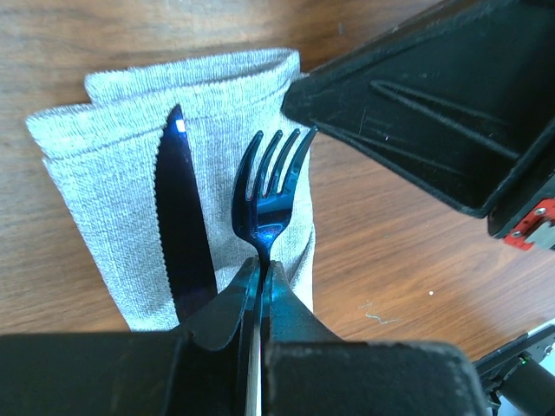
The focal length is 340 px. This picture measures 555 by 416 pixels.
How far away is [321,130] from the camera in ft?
0.42

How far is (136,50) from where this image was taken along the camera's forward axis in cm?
11.1

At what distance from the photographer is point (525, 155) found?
9.2cm

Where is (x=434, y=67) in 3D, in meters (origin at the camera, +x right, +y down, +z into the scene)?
(0.045, -0.043, 0.099)

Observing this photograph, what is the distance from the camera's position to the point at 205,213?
13.1 cm

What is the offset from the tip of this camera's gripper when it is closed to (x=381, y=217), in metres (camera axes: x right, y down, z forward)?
(0.067, -0.021, 0.056)

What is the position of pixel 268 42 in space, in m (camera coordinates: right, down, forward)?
(-0.006, -0.065, 0.129)

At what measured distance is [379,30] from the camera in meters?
0.15

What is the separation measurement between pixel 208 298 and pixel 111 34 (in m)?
0.11

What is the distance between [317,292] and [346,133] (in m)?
0.12

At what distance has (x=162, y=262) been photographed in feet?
0.43

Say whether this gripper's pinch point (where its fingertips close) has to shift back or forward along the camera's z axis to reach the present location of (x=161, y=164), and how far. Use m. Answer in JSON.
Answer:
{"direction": "back", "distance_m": 0.035}

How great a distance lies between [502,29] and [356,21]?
0.222 ft

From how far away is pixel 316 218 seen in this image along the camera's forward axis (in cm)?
18.2

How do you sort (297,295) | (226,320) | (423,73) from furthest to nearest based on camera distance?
(297,295) → (423,73) → (226,320)

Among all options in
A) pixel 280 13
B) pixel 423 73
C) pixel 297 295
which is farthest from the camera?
pixel 297 295

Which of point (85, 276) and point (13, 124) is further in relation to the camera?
point (85, 276)

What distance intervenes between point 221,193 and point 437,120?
0.260 ft

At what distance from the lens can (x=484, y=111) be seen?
0.328 ft

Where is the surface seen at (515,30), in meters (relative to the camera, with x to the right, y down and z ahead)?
(0.060, -0.046, 0.086)

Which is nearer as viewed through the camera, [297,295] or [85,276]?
[85,276]

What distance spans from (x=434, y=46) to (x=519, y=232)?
0.199 feet

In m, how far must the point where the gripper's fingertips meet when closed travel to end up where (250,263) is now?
0.02

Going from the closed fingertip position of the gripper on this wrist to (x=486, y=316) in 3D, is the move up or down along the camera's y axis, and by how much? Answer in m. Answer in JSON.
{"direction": "down", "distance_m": 0.088}

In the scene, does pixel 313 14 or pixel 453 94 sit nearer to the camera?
pixel 453 94

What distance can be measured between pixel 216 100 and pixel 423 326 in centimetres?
27.5

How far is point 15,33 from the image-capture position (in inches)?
3.80
